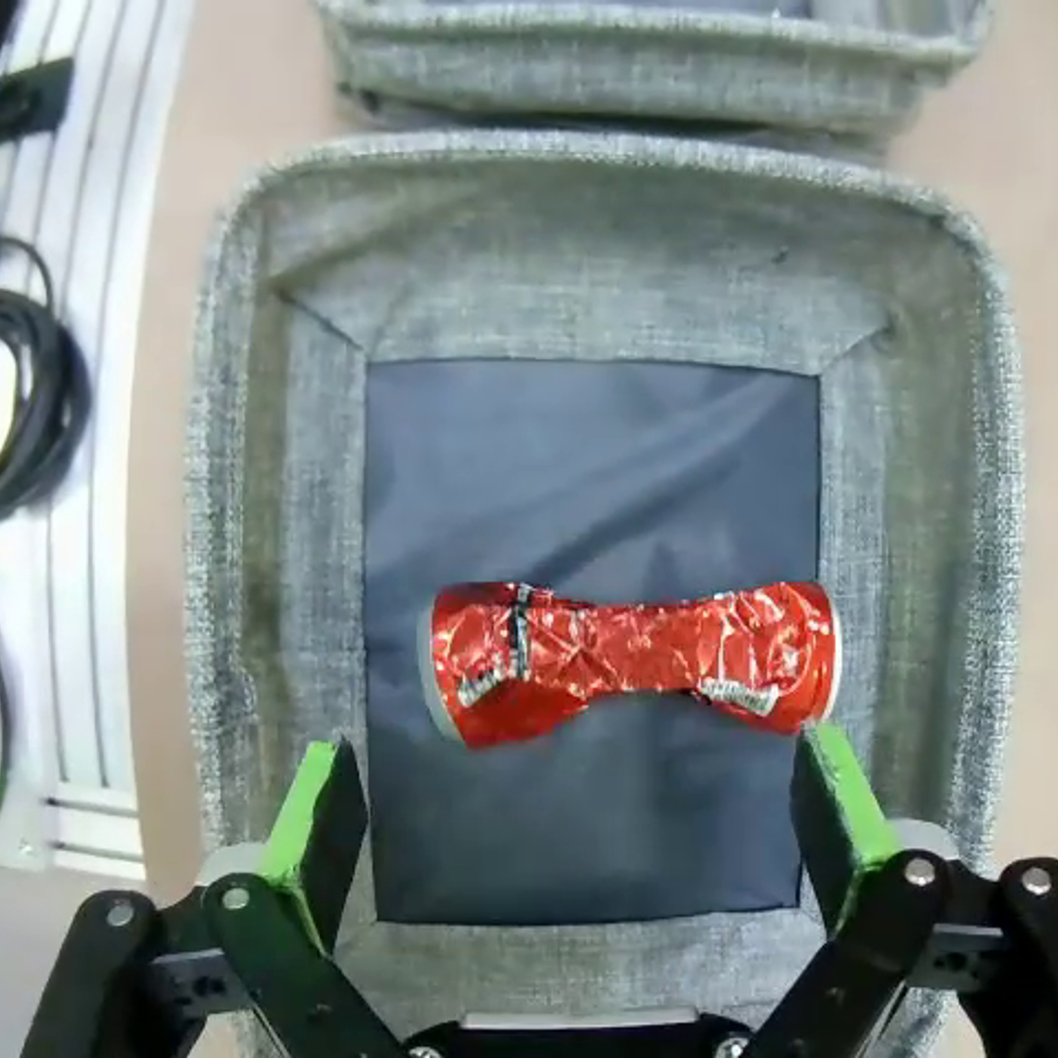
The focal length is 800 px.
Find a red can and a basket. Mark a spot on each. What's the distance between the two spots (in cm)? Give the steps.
Red can: pixel (631, 655), depth ~ 23.2 cm
Basket: pixel (609, 219), depth ~ 23.9 cm
Difference in the image plane ~ 13.6 cm
Depth difference = 23.9 - 23.2 = 0.7 cm
Distance = sqrt(difference in the image plane**2 + depth difference**2) = sqrt(13.6**2 + 0.7**2) = 13.6 cm
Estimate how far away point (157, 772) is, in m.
0.274
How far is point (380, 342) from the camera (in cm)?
26.2
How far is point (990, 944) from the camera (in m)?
0.092
